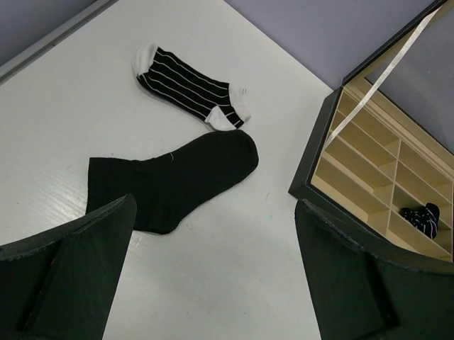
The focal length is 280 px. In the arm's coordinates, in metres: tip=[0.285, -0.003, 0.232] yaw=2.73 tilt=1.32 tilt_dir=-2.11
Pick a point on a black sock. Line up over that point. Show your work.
Black sock: pixel (169, 184)
Where the gripper would land: (141, 252)
Error right in the picture ≈ 0.023 m
Error up in the picture ≈ 0.087 m
Picture right, in the arm's axes = (cos(yaw), sin(yaw)) = (cos(2.73), sin(2.73)) = (-0.916, 0.400)
Picture up, in the arm's axes = (-sin(yaw), cos(yaw)) = (-0.400, -0.916)
Move = error right × picture right + error up × picture up = 0.023 × (-0.916, 0.400) + 0.087 × (-0.400, -0.916) = (-0.056, -0.070) m
Goal = tip + move = (0.285, -0.003) + (-0.056, -0.070) = (0.229, -0.073) m
Distance to move = √((-0.056)² + (-0.070)²) = 0.090 m
Lined up to begin with (within 0.02 m)? 0.090 ≥ 0.02, so no
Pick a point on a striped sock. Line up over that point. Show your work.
Striped sock: pixel (211, 100)
Where the gripper would land: (141, 252)
Error right in the picture ≈ 0.075 m
Error up in the picture ≈ 0.236 m
Picture right, in the arm's axes = (cos(yaw), sin(yaw)) = (cos(2.73), sin(2.73)) = (-0.916, 0.400)
Picture up, in the arm's axes = (-sin(yaw), cos(yaw)) = (-0.400, -0.916)
Move = error right × picture right + error up × picture up = 0.075 × (-0.916, 0.400) + 0.236 × (-0.400, -0.916) = (-0.163, -0.186) m
Goal = tip + move = (0.285, -0.003) + (-0.163, -0.186) = (0.122, -0.189) m
Distance to move = √((-0.163)² + (-0.186)²) = 0.247 m
Lined up to begin with (within 0.02 m)? 0.247 ≥ 0.02, so no
